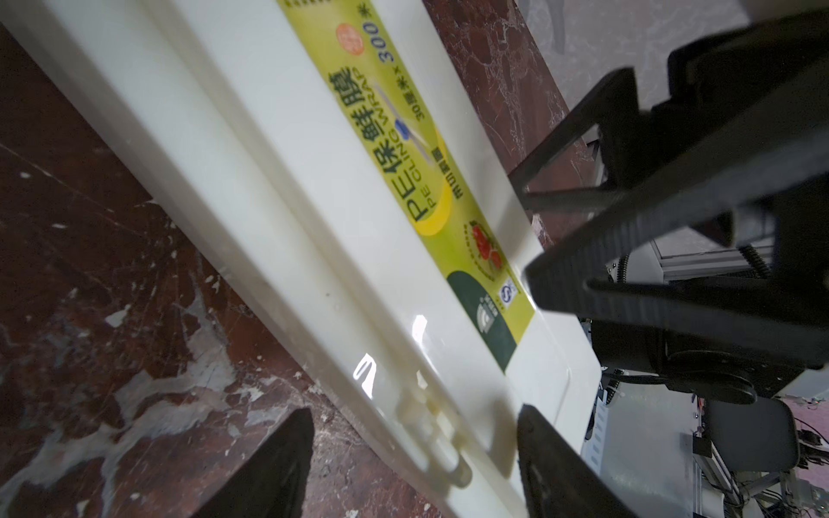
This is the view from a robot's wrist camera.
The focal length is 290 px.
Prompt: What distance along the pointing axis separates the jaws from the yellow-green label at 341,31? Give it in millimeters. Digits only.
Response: 32

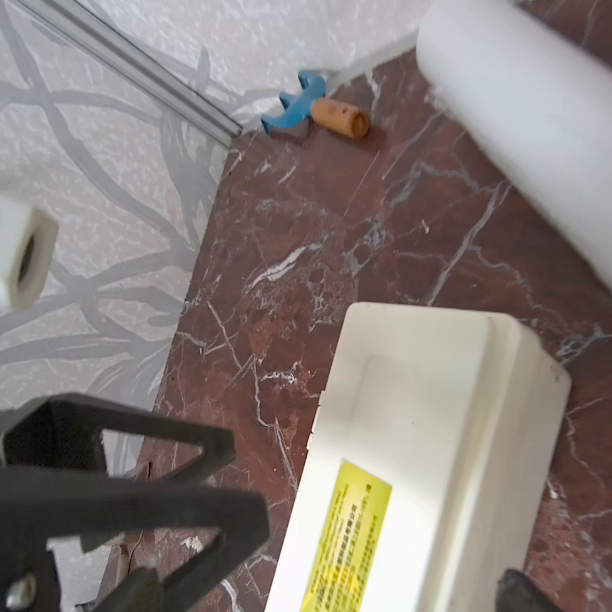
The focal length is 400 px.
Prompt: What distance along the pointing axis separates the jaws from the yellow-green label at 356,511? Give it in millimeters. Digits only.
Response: 58

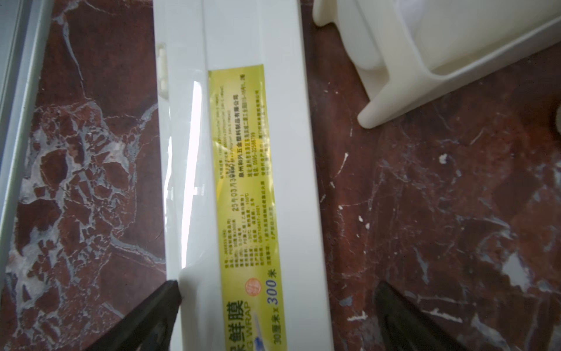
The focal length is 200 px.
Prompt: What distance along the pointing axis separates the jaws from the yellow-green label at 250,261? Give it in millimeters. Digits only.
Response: 7

